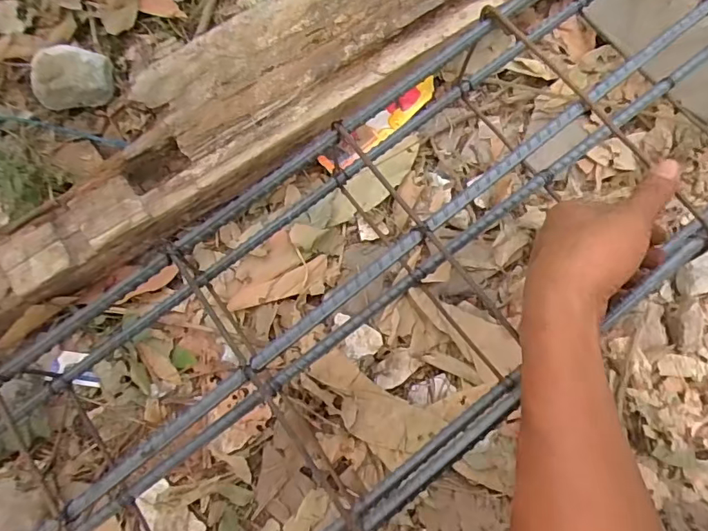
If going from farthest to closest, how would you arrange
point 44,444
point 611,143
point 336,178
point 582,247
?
point 611,143
point 44,444
point 336,178
point 582,247

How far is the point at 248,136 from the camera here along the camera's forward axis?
1.675ft

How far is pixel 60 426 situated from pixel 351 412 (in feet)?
0.932

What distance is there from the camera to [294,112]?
516mm

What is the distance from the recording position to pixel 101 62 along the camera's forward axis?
0.566 metres

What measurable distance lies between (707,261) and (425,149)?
309 millimetres

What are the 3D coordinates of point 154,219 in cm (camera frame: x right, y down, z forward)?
(-19.3, -4.5, 48.7)

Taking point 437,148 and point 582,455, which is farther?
point 437,148

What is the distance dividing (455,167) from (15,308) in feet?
1.541

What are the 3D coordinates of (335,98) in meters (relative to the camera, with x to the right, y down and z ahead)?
(-0.019, -0.172, 0.518)

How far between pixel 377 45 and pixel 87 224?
1.116 feet

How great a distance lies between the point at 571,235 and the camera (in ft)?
1.013

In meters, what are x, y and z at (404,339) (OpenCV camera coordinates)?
(0.052, 0.077, 0.519)

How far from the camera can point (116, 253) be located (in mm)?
497

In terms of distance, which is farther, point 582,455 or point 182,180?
point 182,180

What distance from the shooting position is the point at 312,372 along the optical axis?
0.489 metres

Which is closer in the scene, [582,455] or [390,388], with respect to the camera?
[582,455]

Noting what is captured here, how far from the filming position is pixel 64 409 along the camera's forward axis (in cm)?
49.1

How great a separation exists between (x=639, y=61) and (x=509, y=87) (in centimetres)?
22.3

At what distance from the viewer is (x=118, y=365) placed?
505mm

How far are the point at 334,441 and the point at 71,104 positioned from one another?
465 mm

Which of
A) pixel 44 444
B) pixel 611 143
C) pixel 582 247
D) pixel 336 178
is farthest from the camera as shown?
pixel 611 143

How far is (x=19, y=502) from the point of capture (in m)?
0.462
